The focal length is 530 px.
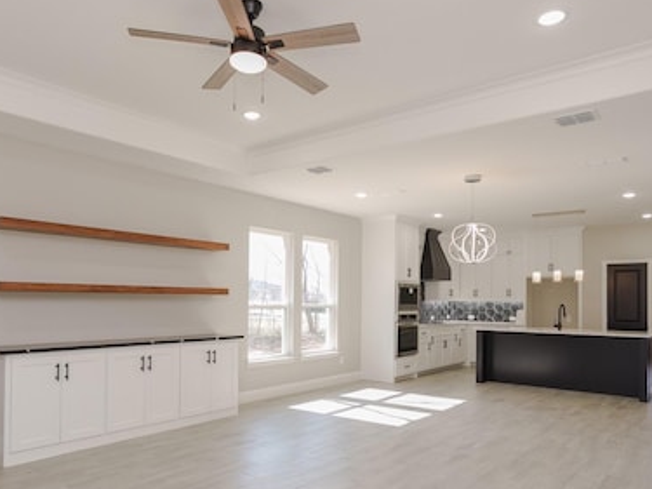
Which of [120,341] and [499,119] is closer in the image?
[499,119]

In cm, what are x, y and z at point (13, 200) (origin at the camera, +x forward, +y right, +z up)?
(451, -269, 36)

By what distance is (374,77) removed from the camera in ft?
12.8

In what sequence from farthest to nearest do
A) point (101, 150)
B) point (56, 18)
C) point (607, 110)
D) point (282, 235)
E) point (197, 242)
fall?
1. point (282, 235)
2. point (197, 242)
3. point (101, 150)
4. point (607, 110)
5. point (56, 18)

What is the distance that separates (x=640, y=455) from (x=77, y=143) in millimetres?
5539

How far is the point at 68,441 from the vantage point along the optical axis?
4262 millimetres

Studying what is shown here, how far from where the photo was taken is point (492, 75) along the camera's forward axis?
3.90m

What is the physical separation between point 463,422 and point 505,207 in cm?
349

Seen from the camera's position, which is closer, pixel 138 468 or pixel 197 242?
pixel 138 468

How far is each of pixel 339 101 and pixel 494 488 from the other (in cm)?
311

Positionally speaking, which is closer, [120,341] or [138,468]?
[138,468]

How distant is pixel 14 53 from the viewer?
3593mm

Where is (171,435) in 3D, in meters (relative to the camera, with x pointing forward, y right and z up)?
(4.88, -1.48, -1.83)

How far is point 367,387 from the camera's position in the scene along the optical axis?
306 inches

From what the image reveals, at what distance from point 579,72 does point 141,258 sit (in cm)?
422

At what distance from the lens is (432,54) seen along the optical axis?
11.7 feet

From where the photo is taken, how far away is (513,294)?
1021 cm

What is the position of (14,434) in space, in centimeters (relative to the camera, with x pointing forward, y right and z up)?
(395, -243, -148)

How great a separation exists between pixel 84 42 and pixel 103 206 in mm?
2041

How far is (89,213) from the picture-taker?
5.04m

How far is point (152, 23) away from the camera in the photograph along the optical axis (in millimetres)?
3249

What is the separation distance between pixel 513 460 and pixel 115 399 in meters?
3.48

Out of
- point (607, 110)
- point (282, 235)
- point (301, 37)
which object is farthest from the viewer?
point (282, 235)
